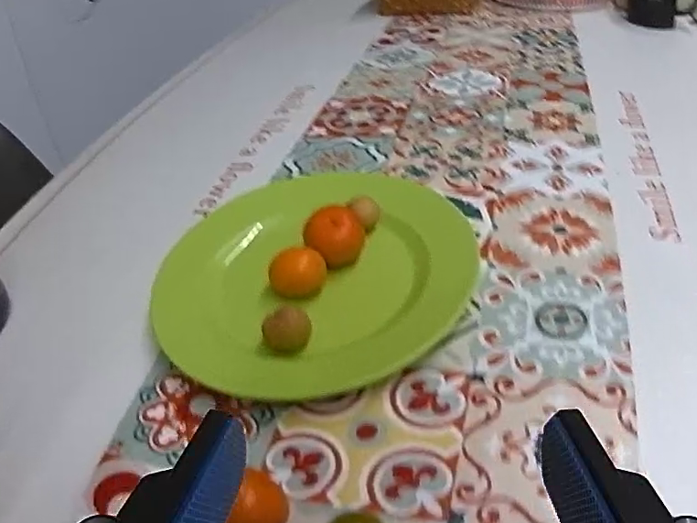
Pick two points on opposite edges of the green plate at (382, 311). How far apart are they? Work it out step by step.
True span ≈ 21.3 cm
Edge pixels: (151, 319), (477, 254)
Span in the image = √((477 - 151)² + (319 - 254)²) = 332 px
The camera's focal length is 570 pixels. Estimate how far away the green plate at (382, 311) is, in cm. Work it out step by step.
Distance = focal length × true span / span in the image = 570 × 21.3 / 332 = 36.6 cm
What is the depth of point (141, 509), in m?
0.080
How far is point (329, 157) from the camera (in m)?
0.513
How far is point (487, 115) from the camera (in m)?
0.547
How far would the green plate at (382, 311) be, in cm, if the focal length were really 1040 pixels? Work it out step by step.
Distance = focal length × true span / span in the image = 1040 × 21.3 / 332 = 66.7 cm
